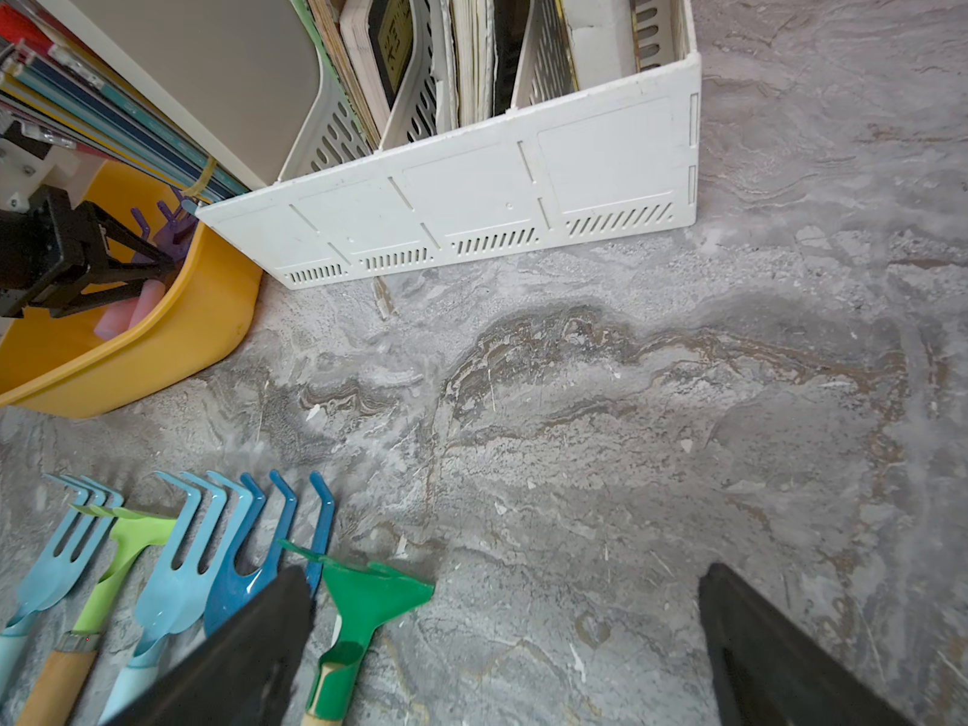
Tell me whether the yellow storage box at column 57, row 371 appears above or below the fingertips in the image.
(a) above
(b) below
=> (a) above
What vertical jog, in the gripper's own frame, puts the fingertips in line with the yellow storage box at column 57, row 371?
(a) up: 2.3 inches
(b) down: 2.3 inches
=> (b) down: 2.3 inches
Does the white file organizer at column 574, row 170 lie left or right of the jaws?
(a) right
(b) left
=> (a) right
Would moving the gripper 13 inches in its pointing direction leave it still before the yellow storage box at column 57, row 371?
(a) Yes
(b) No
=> (b) No
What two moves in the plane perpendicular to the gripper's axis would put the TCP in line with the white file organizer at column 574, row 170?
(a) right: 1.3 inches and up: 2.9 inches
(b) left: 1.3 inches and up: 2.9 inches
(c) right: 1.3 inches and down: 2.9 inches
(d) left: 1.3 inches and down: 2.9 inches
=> (a) right: 1.3 inches and up: 2.9 inches
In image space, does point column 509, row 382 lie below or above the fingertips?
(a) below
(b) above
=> (b) above
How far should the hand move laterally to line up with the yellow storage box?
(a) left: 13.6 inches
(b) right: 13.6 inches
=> (a) left: 13.6 inches
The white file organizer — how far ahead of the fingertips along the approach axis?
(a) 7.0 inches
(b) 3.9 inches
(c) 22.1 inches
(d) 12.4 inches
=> (a) 7.0 inches
